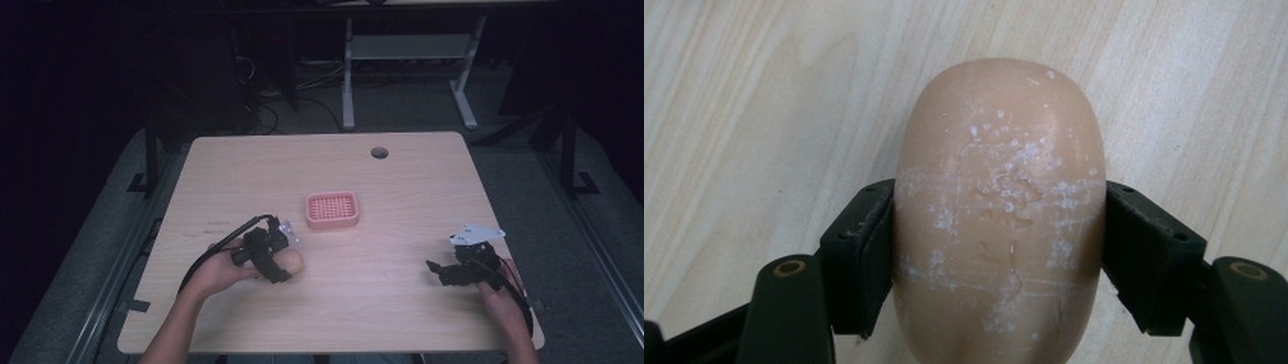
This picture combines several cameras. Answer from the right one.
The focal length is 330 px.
**Question:** Of the surface at (1182, 177) and the peach-coloured oval soap bar at (998, 205), which has the smaller depth?
A. the peach-coloured oval soap bar at (998, 205) B. the surface at (1182, 177)
**Answer:** A

**Question:** ok so the surface at (1129, 195) and the surface at (848, 161), which one is further away from the camera in this shot
A. the surface at (1129, 195) B. the surface at (848, 161)
**Answer:** B

**Question:** For the surface at (734, 337) and the surface at (1048, 78), whose distance to the camera is larger?
A. the surface at (1048, 78) B. the surface at (734, 337)
**Answer:** A

**Question:** Depth reading at the surface at (1110, 88)?
A. 121 millimetres B. 43 millimetres C. 72 millimetres
**Answer:** A

**Question:** How far away from the viewer does the surface at (1147, 88) sit?
A. 121 millimetres B. 226 millimetres
**Answer:** A

